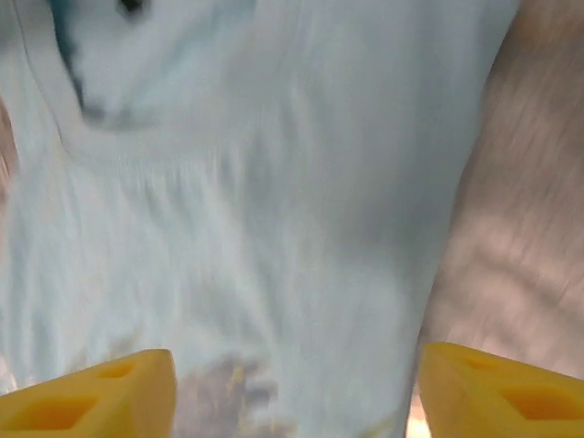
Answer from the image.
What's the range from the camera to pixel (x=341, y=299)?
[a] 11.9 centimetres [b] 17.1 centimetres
b
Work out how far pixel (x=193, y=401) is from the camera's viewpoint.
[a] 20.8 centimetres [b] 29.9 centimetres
a
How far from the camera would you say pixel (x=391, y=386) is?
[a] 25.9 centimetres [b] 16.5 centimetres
b
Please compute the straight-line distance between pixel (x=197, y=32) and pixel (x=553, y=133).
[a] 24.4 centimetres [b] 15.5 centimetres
b
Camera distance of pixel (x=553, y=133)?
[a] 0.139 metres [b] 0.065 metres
a
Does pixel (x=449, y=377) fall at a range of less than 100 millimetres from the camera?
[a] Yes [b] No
a
